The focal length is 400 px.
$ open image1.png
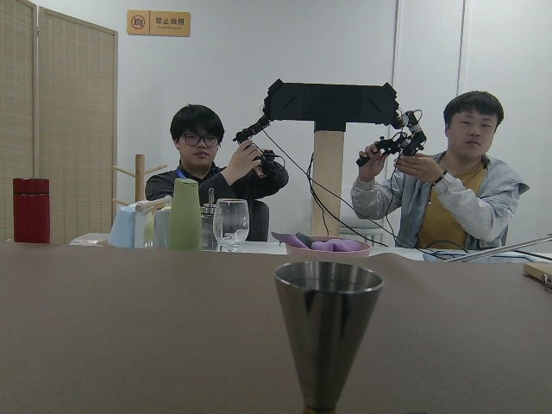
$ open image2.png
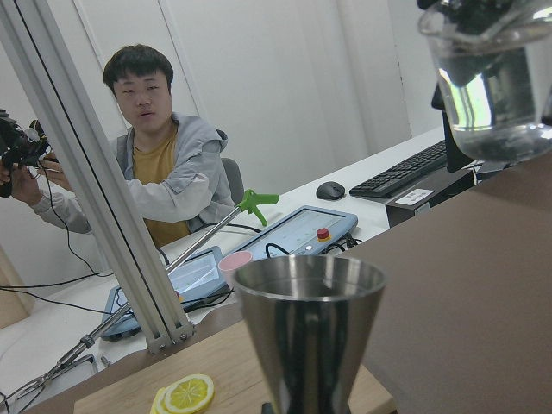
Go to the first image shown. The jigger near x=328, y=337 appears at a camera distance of 0.16 meters.
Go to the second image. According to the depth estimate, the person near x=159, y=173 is 1.30 meters from the camera.
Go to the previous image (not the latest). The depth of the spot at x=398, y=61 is 2.54 meters.
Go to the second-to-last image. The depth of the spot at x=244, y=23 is 2.51 meters.
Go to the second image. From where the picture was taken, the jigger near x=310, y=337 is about 0.12 meters away.
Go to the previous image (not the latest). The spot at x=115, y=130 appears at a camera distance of 2.12 meters.
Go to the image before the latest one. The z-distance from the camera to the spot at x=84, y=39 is 1.94 meters.
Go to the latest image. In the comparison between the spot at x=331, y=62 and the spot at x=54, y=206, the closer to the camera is the spot at x=54, y=206.
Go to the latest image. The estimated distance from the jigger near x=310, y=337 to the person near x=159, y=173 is 1.26 meters.
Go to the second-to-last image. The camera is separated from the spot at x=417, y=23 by 2.51 meters.
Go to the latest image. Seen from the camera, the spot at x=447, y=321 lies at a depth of 0.49 meters.
